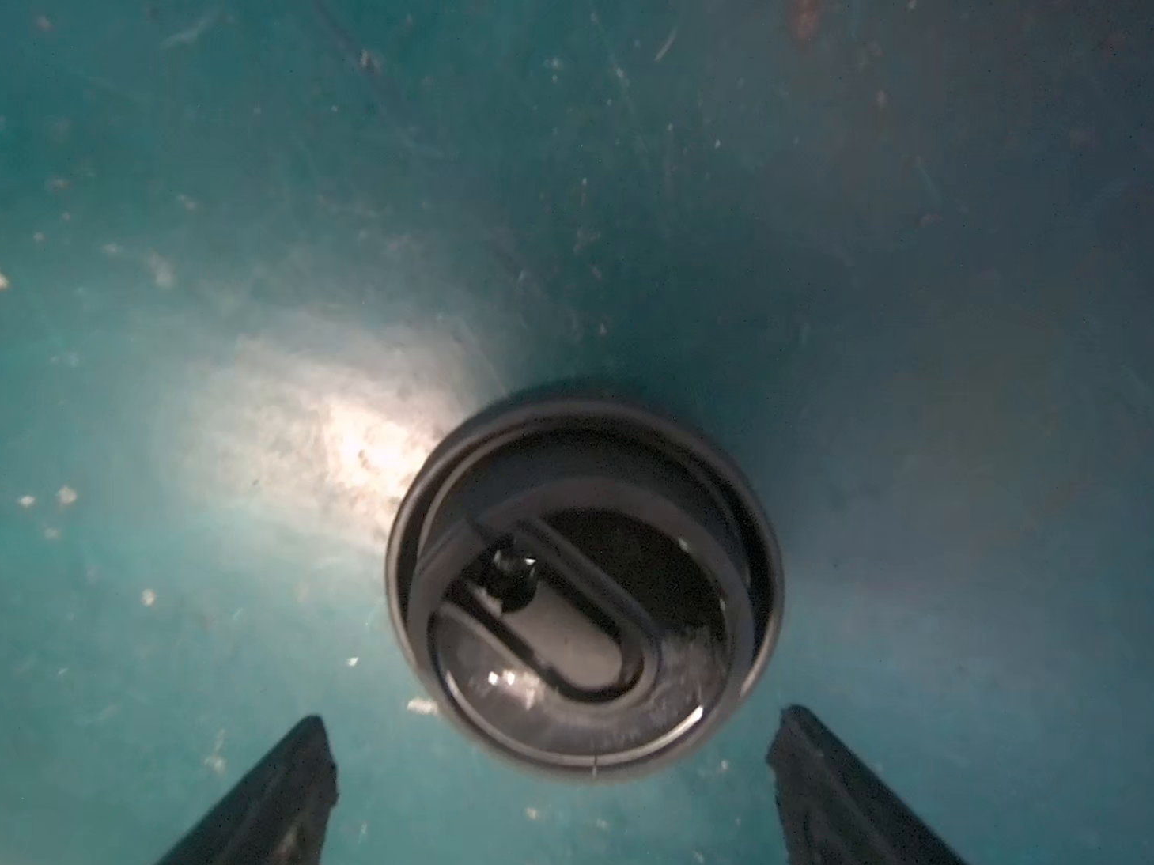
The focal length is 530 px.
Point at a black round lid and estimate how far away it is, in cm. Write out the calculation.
Pixel: (583, 564)
Endpoints: (499, 753), (666, 419)
Size in the image = sqrt((666 - 499)**2 + (753 - 419)**2) = 373 px
True size ~ 7.9 cm
Distance = focal length * true size / size in the image = 530 * 7.9 / 373 = 11.2 cm
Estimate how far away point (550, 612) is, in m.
0.110
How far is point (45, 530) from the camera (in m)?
0.136
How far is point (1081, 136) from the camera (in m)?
0.094
